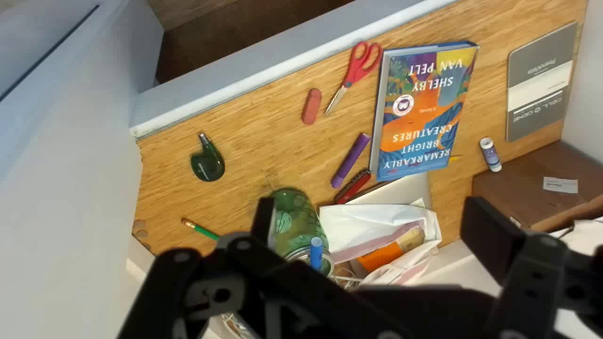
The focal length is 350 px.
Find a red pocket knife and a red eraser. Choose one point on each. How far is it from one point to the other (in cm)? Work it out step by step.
Red pocket knife: pixel (353, 187), depth ≈ 67.2 cm
Red eraser: pixel (311, 106), depth ≈ 54.6 cm
Gap across the image ≈ 15.8 cm
Depth gap = 67.2 − 54.6 = 12.6 cm
Straight-line distance = √(gap across the image² + depth gap²) = √(15.8² + 12.6²) = 20.2 cm
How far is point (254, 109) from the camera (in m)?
0.535
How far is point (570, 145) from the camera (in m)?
0.757
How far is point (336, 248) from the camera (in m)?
0.733
